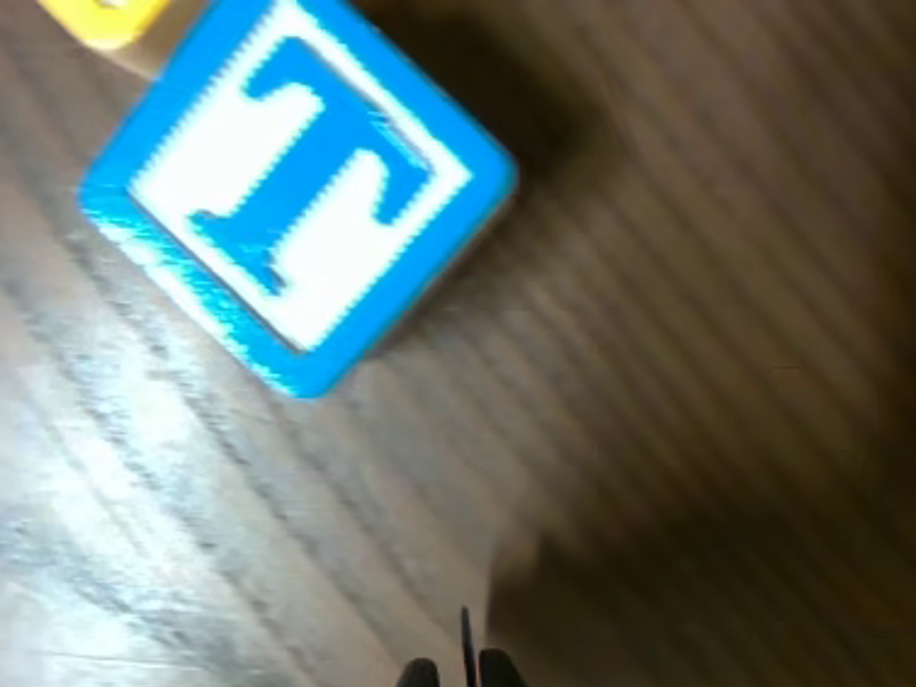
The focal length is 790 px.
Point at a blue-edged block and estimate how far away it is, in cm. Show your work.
Location: (300, 180)
Edge pixels: (169, 66), (419, 297)
Size in pixels = √((419 - 169)² + (297 - 66)²) = 340 px
Physical size ≈ 3.0 cm
Depth = focal length × physical size / size in pixels = 790 × 3.0 / 340 = 7.0 cm
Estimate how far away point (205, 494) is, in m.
0.109
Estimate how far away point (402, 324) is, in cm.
10.2
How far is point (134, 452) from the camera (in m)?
0.109
